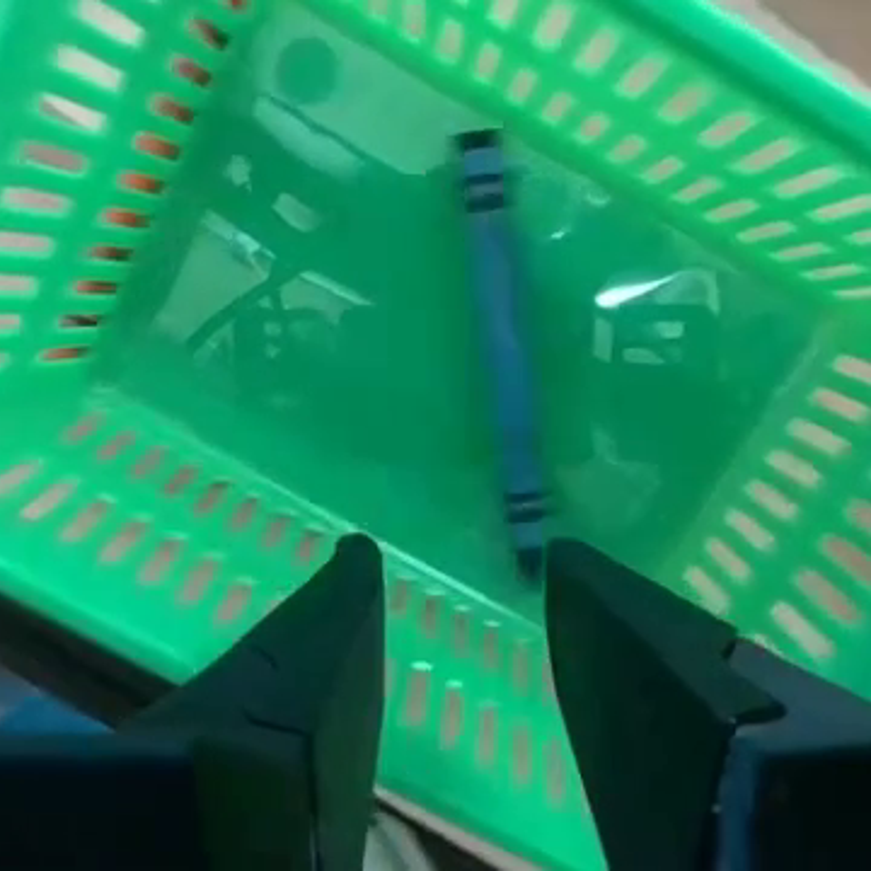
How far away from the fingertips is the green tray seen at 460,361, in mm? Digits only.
62
